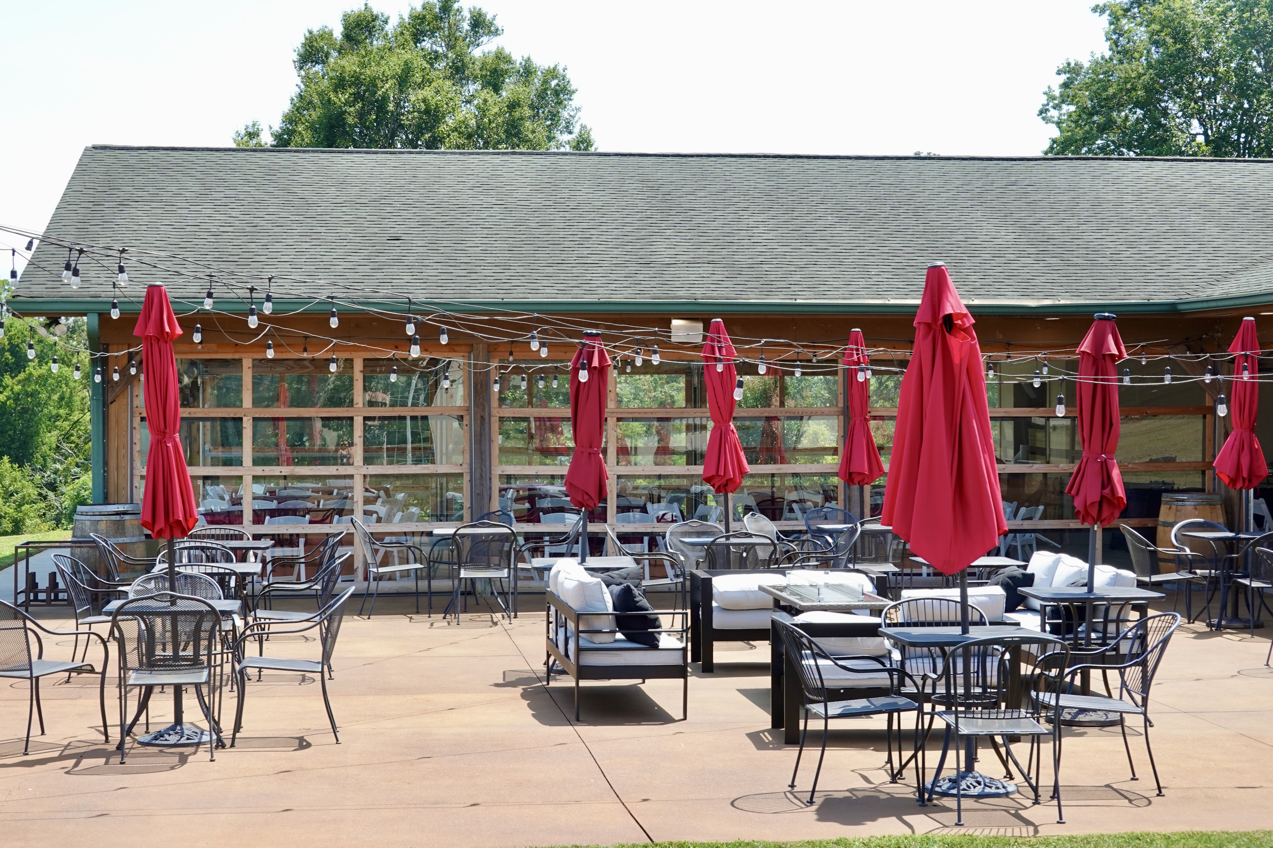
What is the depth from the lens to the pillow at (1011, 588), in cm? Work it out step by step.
Opposite edges: (1012, 567), (1012, 612)
Actual span across the line of sight ≈ 31.3 cm
Span in the image = 612 - 567 = 45 px
Focal length ≈ 2120 px
Depth = focal length * actual span / span in the image = 2120 * 31.3 / 45 = 1474.6 cm
